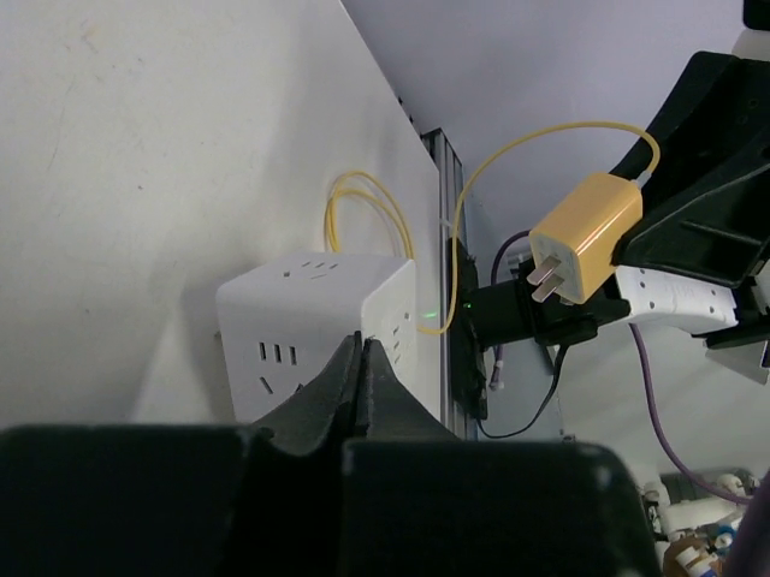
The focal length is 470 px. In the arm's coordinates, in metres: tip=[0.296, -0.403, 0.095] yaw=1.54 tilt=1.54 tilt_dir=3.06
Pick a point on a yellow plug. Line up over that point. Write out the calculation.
Yellow plug: pixel (573, 241)
Spot straight below the gripper: (268, 376)
Error right in the image ≈ 0.055 m
Error up in the image ≈ 0.059 m
Image right, in the arm's axes = (cos(yaw), sin(yaw)) = (cos(1.54), sin(1.54)) = (0.031, 1.000)
Image up, in the arm's axes = (-sin(yaw), cos(yaw)) = (-1.000, 0.031)
Move = error right × image right + error up × image up = 0.055 × (0.031, 1.000) + 0.059 × (-1.000, 0.031) = (-0.057, 0.057) m
Goal = tip + move = (0.296, -0.403) + (-0.057, 0.057) = (0.239, -0.346) m
Length of the move = √((-0.057)² + 0.057²) = 0.081 m
Already lined up (within 0.02 m)? 0.081 ≥ 0.02, so no
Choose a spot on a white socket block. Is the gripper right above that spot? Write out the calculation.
White socket block: pixel (286, 313)
Spot straight below the gripper: (268, 376)
Error right in the image ≈ -0.013 m, after correcting for the viewing angle (in raw pixels, the point is right of the landing spot)
Error up in the image ≈ 0.014 m
Image right, in the arm's axes = (cos(yaw), sin(yaw)) = (cos(1.54), sin(1.54)) = (0.031, 1.000)
Image up, in the arm's axes = (-sin(yaw), cos(yaw)) = (-1.000, 0.031)
Move = error right × image right + error up × image up = -0.013 × (0.031, 1.000) + 0.014 × (-1.000, 0.031) = (-0.014, -0.013) m
Goal = tip + move = (0.296, -0.403) + (-0.014, -0.013) = (0.282, -0.416) m
Length of the move = √((-0.014)² + (-0.013)²) = 0.019 m
Lined up (within 0.02 m)? 0.019 < 0.02, so yes
